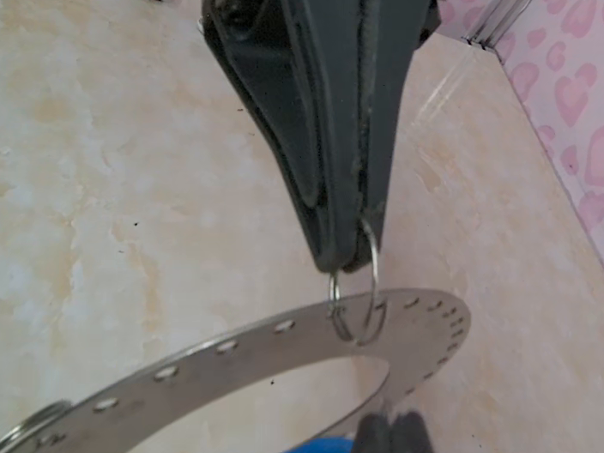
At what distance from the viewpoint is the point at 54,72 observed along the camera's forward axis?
0.455 meters

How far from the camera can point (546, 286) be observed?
1.858ft

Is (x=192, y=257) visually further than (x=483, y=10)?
No

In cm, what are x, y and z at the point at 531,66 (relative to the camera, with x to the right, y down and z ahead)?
(33.9, -21.9, 78.8)

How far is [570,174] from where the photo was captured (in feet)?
2.346

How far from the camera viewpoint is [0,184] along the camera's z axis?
39.2 cm

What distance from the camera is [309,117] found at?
0.120m

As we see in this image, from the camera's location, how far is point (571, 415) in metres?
0.488

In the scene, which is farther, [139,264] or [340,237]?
[139,264]

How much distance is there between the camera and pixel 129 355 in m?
0.371

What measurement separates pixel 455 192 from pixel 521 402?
0.199 metres

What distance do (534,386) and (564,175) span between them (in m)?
0.340

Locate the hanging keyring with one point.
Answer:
(247,359)

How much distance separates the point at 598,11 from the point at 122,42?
0.589 metres

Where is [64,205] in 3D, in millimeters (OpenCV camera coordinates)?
(-149, -17, 402)

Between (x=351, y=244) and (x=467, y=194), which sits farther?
(x=467, y=194)

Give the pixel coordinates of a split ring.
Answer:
[359,310]

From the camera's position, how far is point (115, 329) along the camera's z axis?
375 mm
